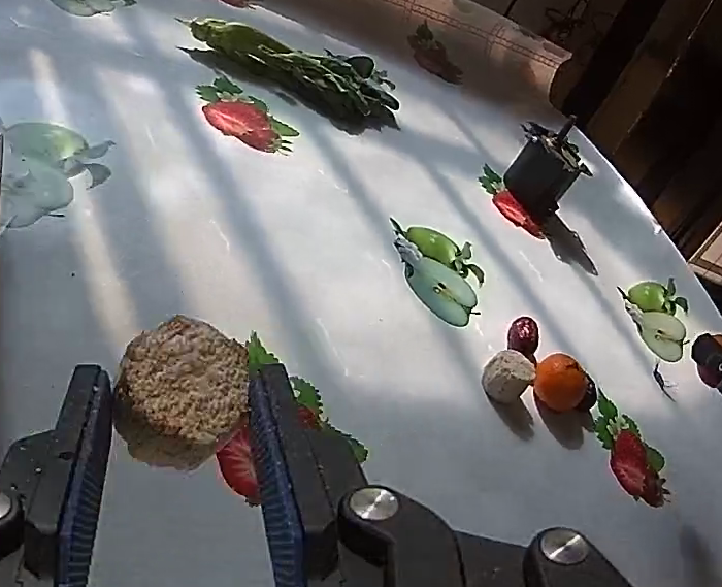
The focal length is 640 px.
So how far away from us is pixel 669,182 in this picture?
~156.0 cm
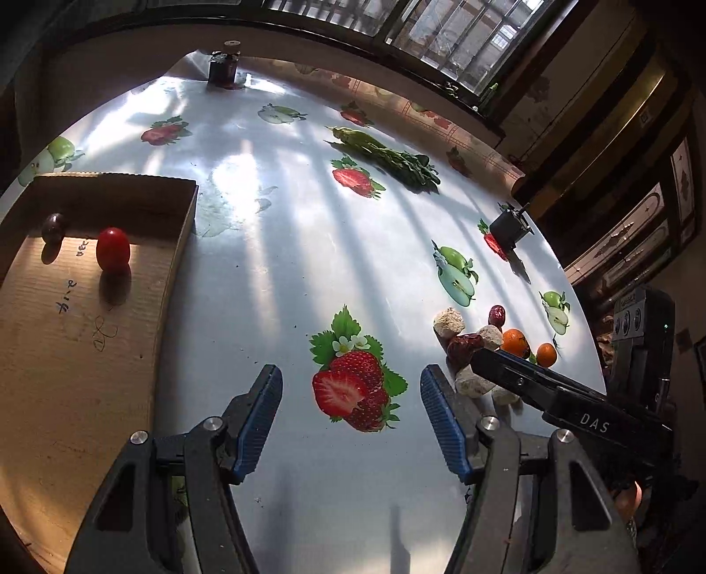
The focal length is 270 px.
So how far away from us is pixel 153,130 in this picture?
~22.9 cm
